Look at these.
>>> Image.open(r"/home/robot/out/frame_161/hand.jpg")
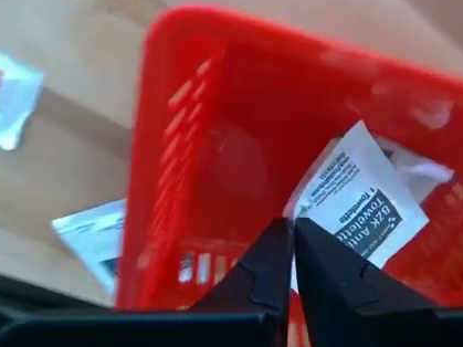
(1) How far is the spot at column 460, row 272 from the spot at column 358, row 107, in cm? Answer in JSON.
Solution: {"result_cm": 9.1}
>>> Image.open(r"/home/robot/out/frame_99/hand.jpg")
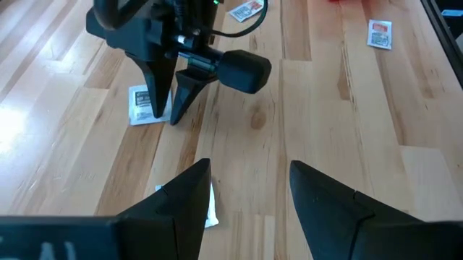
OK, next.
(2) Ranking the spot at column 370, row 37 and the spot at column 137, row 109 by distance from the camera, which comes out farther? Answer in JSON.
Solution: {"result": "spot at column 370, row 37"}
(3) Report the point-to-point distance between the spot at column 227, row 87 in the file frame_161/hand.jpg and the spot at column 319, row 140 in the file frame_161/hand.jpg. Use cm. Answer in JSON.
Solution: {"result_cm": 3.7}
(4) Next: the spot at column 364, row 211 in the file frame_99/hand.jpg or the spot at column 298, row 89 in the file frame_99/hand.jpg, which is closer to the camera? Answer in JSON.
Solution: {"result": "spot at column 364, row 211 in the file frame_99/hand.jpg"}
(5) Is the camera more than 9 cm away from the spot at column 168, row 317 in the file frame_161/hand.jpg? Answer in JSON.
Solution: {"result": false}
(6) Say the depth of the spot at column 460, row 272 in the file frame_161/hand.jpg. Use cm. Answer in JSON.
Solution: {"result_cm": 14.9}
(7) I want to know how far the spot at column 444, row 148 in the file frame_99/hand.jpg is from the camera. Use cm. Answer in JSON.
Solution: {"result_cm": 25.2}
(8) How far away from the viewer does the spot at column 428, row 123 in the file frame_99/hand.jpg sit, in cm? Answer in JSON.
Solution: {"result_cm": 26.9}
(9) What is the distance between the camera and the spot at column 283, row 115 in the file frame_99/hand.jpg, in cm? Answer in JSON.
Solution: {"result_cm": 28.0}
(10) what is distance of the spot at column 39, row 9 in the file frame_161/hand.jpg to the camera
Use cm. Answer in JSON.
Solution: {"result_cm": 11.0}
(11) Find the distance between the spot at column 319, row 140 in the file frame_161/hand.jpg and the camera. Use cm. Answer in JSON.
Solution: {"result_cm": 12.7}
